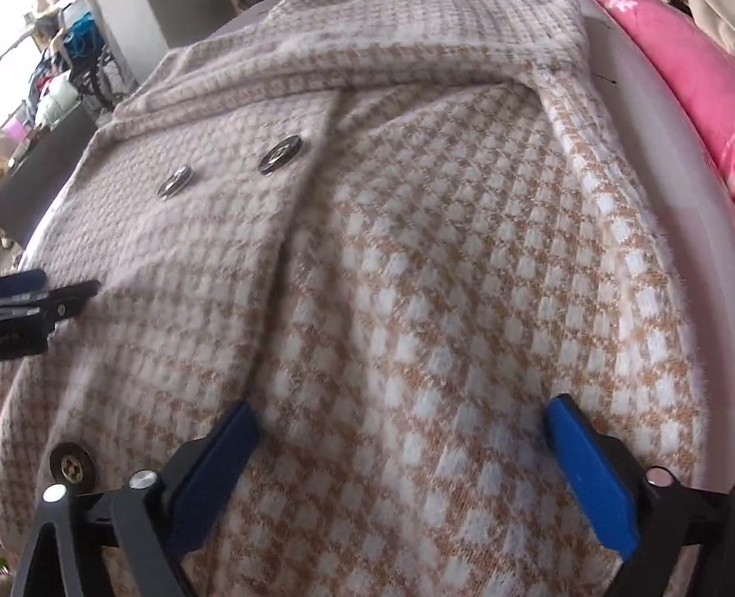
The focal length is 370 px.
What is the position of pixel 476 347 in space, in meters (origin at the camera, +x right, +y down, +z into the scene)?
(0.033, 0.015, 0.108)

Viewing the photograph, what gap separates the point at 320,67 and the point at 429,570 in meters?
0.26

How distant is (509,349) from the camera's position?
108 mm

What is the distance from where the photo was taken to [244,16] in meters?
0.48

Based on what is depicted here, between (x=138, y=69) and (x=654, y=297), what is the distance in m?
1.93

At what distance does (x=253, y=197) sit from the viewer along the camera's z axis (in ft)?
0.54

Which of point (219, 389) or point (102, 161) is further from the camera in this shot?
point (102, 161)

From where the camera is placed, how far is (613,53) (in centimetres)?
19.3

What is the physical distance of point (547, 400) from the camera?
10.6 cm

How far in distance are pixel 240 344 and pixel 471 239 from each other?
3.77 inches

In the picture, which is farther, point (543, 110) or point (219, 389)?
point (543, 110)

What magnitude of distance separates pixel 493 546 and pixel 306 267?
11.8 cm

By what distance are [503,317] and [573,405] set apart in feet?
0.12

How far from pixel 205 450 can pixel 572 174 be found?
17.4 cm

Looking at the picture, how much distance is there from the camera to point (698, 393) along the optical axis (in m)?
0.07

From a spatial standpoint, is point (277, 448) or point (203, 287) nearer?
point (277, 448)

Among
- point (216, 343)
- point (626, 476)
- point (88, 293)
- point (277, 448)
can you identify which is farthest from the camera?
point (88, 293)

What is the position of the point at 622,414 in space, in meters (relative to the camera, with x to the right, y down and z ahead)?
(0.077, 0.036, 0.089)

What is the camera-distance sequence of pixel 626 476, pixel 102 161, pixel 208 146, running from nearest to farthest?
pixel 626 476
pixel 208 146
pixel 102 161

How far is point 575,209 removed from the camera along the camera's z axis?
13.1cm

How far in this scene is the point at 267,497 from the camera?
10.6 centimetres

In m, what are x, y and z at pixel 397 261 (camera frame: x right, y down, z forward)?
(0.011, -0.014, 0.132)

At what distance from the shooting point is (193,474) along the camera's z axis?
74 mm
